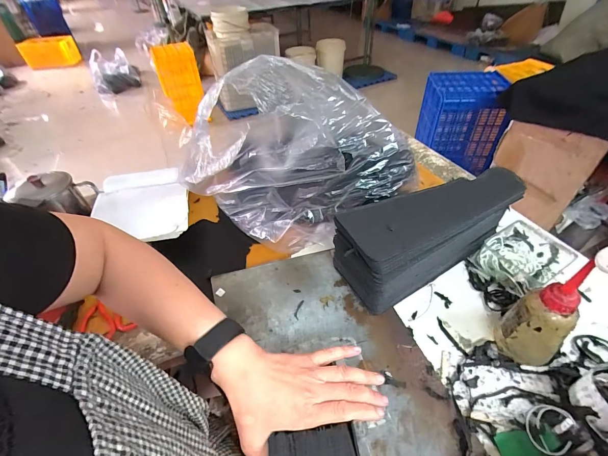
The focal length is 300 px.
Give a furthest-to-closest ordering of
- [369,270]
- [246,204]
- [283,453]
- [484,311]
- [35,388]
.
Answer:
[246,204] > [484,311] > [369,270] > [283,453] > [35,388]

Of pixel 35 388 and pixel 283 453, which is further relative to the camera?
pixel 283 453

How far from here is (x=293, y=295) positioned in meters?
0.472

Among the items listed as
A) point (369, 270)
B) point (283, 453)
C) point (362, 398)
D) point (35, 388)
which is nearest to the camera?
point (35, 388)

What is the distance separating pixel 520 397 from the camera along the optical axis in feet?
1.198

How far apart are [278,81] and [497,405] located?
1.630 ft

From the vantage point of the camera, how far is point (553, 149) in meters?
1.273

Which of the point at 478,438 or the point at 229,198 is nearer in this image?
the point at 478,438

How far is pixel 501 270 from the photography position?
47.9 cm

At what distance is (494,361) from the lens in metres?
0.393

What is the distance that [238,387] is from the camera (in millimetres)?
294

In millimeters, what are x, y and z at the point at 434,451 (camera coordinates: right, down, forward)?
(145, 249, 334)

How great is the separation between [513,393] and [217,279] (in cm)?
44.0

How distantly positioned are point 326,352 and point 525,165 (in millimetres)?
1531

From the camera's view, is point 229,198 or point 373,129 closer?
point 373,129

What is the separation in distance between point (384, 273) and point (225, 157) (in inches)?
11.93

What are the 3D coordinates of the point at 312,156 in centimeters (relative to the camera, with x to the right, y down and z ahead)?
(1.3, -11.4, 47.8)

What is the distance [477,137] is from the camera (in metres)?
1.645

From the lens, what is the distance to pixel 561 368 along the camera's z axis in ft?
1.255

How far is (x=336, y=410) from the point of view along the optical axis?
29.5 cm

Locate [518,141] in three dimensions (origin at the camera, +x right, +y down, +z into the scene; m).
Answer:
(1.000, -0.403, 1.398)

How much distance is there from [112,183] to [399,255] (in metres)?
0.664

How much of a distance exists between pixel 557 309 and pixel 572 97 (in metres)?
1.348
